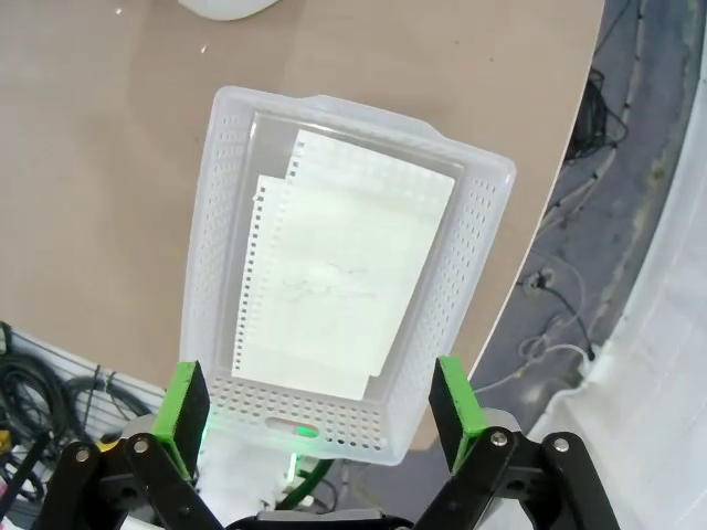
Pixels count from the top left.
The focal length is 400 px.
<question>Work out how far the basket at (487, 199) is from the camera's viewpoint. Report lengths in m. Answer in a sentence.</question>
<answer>The depth of the basket at (487, 199) is 0.285 m.</answer>
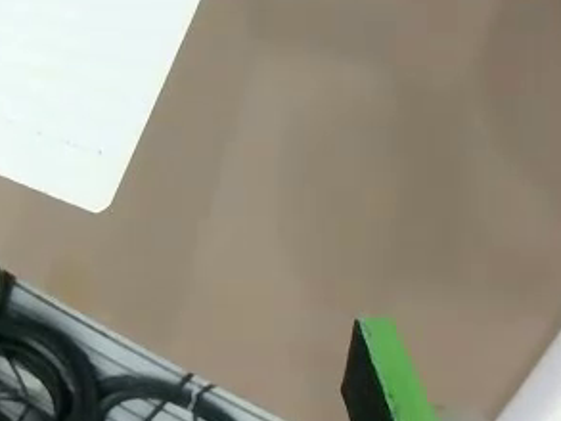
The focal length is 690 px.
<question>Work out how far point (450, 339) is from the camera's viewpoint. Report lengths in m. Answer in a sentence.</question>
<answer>The depth of point (450, 339) is 0.463 m.</answer>
